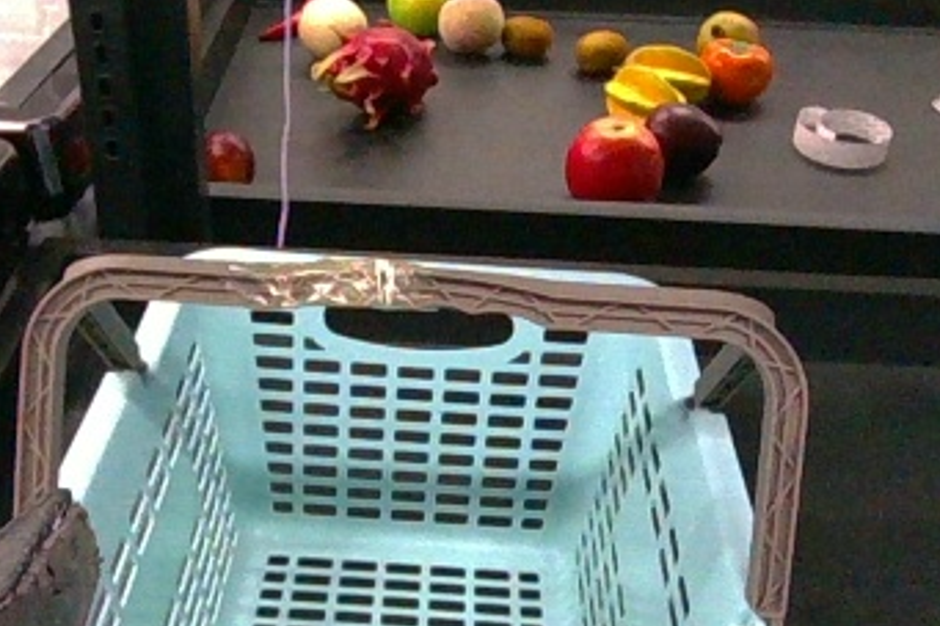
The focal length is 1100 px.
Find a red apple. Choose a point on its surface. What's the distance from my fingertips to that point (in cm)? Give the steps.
Where the fingertips would meet: at (509, 545), depth ≈ 10.2 cm
Red apple: at (613, 155), depth ≈ 109.4 cm
Forward = object depth - fingertip depth = 109.4 - 10.2 = 99.2 cm
Right of the fingertips ≈ 19.0 cm
Down from the fingertips ≈ -17.9 cm
Distance = sqrt(forward^2 + right^2 + down^2) = sqrt(99.2^2 + 19.0^2 + (-17.9)^2) = 102.6 cm
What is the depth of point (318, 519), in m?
0.726
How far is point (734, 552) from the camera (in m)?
0.443
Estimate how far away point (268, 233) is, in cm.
100.4
